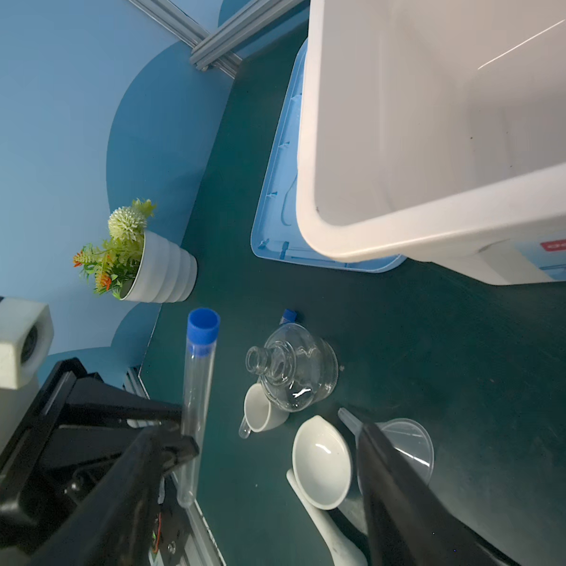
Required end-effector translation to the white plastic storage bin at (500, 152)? 19.7 cm right / 4.5 cm up / 19.3 cm forward
